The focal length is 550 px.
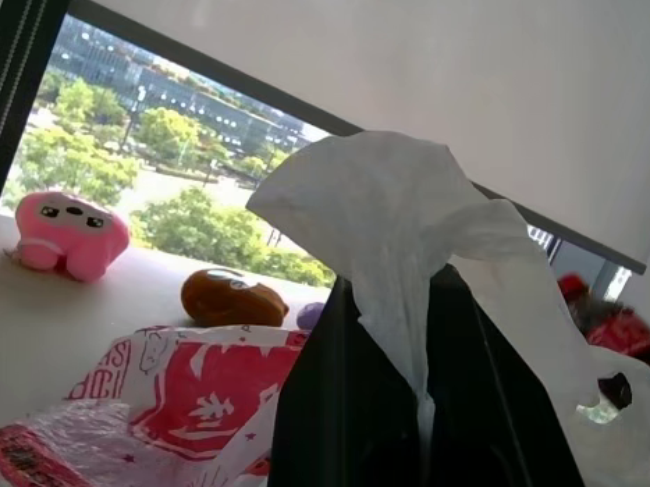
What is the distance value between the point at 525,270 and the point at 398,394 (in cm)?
6.2

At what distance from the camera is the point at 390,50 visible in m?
0.964

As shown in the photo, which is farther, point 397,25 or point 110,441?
point 397,25

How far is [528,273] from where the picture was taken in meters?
0.114

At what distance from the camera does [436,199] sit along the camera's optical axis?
0.093 metres

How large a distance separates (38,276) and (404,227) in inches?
18.23

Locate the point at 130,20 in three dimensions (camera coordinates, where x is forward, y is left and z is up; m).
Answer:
(0.797, 0.282, 0.326)

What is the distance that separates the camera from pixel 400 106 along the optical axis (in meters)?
1.008

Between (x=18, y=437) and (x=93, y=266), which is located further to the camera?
(x=93, y=266)

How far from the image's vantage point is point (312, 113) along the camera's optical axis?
95.2 cm

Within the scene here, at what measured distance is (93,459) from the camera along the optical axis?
204 millimetres

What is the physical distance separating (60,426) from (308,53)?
31.55 inches

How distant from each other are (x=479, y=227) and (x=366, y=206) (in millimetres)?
21

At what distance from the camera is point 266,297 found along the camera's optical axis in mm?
499

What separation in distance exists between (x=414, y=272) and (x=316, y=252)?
0.056 ft

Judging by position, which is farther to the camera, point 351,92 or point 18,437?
point 351,92

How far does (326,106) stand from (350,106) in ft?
0.147

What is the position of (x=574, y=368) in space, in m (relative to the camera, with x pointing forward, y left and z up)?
(0.123, -0.056, -0.028)

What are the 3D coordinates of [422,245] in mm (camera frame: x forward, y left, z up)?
(81, -14, 0)

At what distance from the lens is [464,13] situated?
0.988 metres

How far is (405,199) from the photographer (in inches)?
3.53

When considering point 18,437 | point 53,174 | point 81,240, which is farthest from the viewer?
point 53,174

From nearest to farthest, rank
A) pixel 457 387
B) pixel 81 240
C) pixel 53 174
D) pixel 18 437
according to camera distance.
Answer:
pixel 457 387
pixel 18 437
pixel 81 240
pixel 53 174
